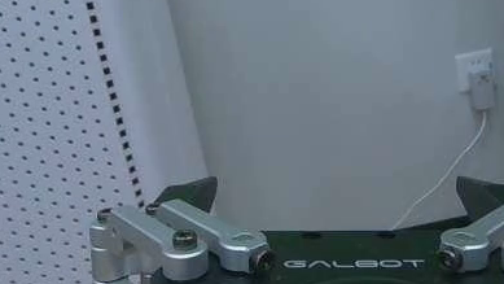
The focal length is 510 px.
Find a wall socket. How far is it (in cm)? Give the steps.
Pixel: (474, 61)
Edges: (458, 72), (492, 68)
Span in pixels = √((492 − 458)² + (72 − 68)²) = 34 px
True span ≈ 7.5 cm
Depth = focal length × true span ÷ span in pixels = 510 × 7.5 ÷ 34 = 112.5 cm
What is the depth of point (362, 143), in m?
1.13
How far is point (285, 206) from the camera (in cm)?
114.1
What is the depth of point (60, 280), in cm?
56.1
